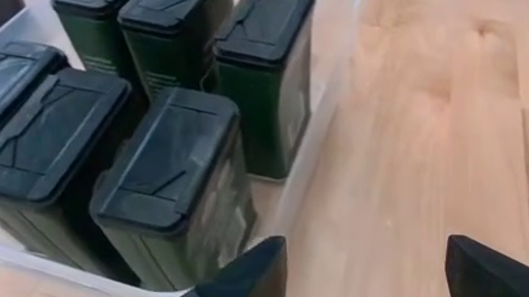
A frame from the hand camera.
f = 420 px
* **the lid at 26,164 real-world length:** 0.054 m
